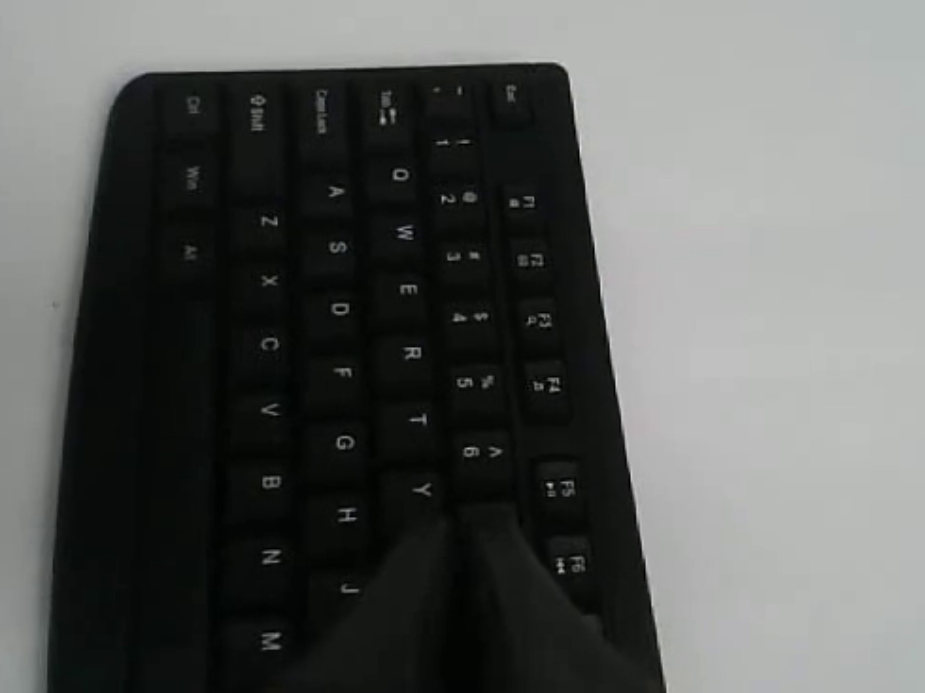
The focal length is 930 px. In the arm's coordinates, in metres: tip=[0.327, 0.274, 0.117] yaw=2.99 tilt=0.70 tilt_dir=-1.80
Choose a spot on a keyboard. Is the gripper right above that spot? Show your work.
Keyboard: at (340, 340)
Where the gripper would land: (409, 668)
Error right in the picture ≈ -0.021 m
Error up in the picture ≈ 0.084 m
Picture right, in the arm's axes = (cos(yaw), sin(yaw)) = (cos(2.99), sin(2.99)) = (-0.989, 0.151)
Picture up, in the arm's axes = (-sin(yaw), cos(yaw)) = (-0.151, -0.989)
Move = error right × picture right + error up × picture up = -0.021 × (-0.989, 0.151) + 0.084 × (-0.151, -0.989) = (0.008, -0.086) m
Target = tip + move = (0.327, 0.274) + (0.008, -0.086) = (0.335, 0.188) m
Length of the move = √(0.008² + (-0.086)²) = 0.086 m
Lined up (within 0.02 m)? 0.086 ≥ 0.02, so no
